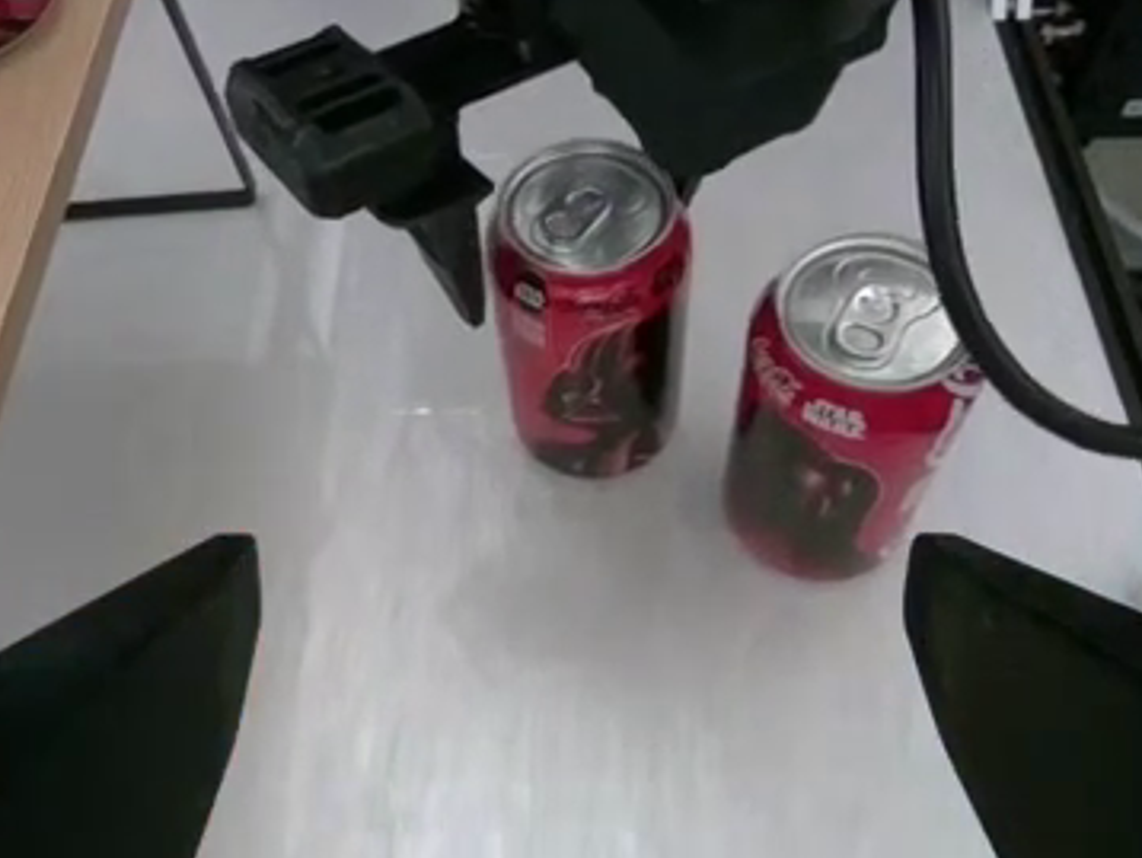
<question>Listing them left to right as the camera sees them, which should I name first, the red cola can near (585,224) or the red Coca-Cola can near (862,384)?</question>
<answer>the red cola can</answer>
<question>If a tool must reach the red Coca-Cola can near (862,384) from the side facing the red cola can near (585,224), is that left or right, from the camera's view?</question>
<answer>left</answer>
